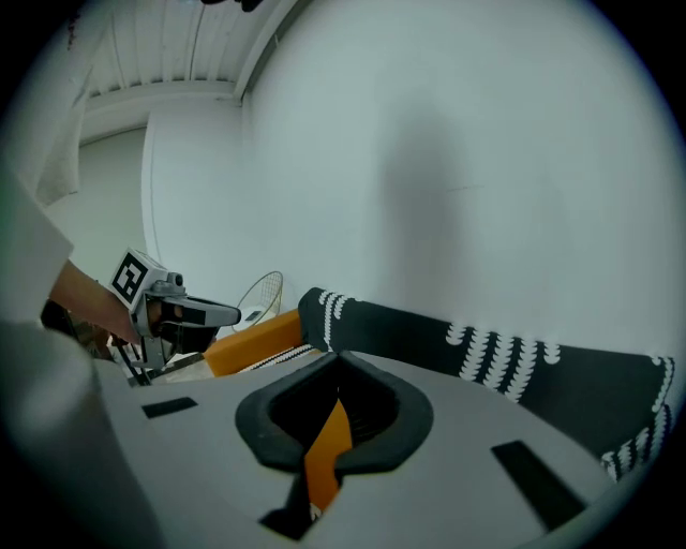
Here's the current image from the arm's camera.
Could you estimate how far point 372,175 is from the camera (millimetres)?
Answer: 464 millimetres
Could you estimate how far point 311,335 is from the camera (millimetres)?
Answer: 818 millimetres
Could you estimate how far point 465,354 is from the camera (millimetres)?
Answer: 327 millimetres
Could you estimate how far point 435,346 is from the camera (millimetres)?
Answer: 388 millimetres
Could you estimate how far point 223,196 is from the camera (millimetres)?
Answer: 1183 millimetres
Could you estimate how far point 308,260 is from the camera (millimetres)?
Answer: 840 millimetres
